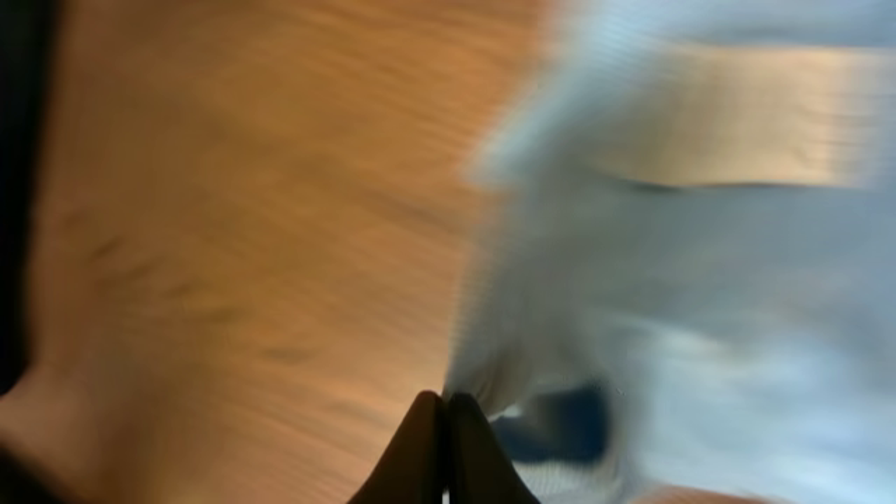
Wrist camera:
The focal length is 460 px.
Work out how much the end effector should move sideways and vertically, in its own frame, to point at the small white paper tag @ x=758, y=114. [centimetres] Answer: 9.8 to the right and 5.1 up
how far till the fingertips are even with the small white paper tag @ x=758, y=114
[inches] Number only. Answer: 3.0
